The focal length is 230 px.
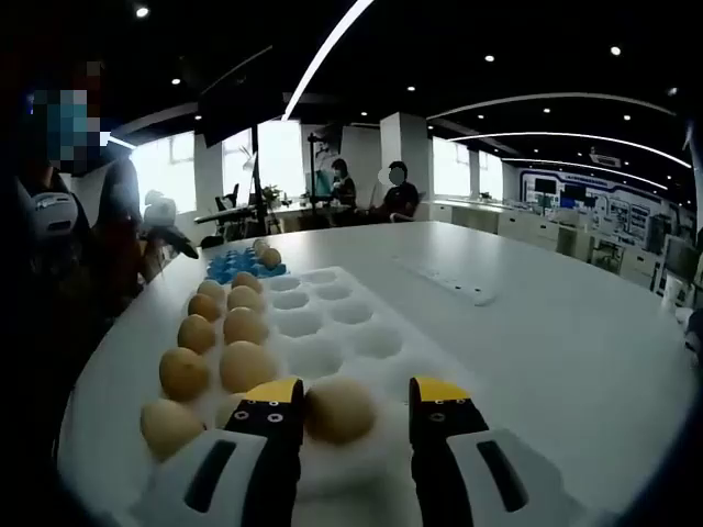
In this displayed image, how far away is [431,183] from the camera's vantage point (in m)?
5.017

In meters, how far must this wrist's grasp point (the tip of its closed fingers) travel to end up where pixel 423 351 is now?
0.057

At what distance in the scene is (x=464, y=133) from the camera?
4.818 m

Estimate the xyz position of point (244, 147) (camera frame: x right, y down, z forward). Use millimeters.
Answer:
(-2315, -2604, 3921)

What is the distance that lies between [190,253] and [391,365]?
44.8cm

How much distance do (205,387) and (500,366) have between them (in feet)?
0.809

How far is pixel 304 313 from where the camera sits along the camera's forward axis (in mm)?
230

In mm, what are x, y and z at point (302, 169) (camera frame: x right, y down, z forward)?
(-1136, -2208, 4537)

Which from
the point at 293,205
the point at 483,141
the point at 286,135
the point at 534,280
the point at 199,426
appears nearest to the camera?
the point at 199,426

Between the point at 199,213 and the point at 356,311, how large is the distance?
16.861ft

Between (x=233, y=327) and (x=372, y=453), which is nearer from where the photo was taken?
(x=372, y=453)

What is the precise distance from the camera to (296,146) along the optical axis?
14.223 feet

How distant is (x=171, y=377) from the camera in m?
0.104

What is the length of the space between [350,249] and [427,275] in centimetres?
25.0

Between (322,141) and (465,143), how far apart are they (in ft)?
18.675

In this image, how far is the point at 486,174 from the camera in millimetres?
5830

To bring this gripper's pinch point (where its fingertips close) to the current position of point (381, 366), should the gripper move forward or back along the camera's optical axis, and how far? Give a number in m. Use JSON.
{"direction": "forward", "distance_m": 0.028}

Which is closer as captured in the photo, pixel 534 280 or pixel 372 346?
pixel 372 346

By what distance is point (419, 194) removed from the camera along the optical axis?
2.376 m

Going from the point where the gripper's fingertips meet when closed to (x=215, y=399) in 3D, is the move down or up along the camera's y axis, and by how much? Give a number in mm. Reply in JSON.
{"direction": "down", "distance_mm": 23}

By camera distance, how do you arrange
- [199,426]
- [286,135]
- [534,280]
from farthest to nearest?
[286,135] > [534,280] > [199,426]

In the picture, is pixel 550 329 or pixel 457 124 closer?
pixel 550 329

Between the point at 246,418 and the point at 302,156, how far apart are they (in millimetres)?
5198

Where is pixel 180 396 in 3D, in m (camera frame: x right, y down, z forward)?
(-0.114, 0.081, 0.102)

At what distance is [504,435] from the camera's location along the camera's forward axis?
1.88 inches

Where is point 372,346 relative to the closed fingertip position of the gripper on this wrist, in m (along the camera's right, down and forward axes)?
(0.002, 0.004, 0.051)

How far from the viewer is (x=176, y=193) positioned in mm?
3590
